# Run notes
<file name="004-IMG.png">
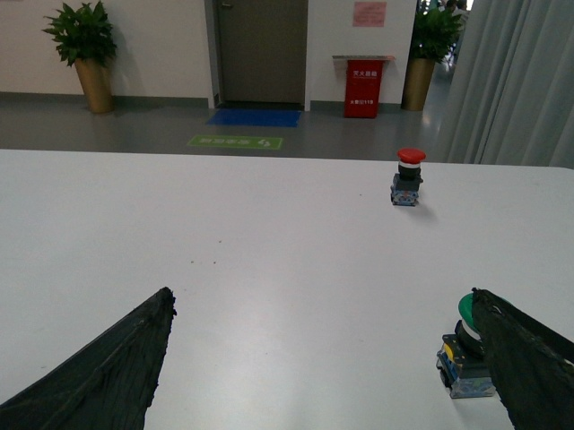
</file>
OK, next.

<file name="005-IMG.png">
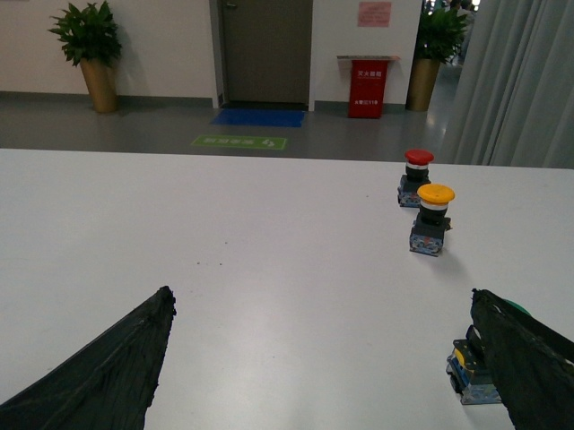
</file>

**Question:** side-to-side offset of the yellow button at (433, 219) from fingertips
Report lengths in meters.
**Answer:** Right: 0.146 meters

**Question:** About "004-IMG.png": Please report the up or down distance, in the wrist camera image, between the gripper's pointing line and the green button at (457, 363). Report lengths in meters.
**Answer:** Down: 0.128 meters

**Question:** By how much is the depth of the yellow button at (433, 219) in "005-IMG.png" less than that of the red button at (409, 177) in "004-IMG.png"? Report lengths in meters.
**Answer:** 0.104 meters

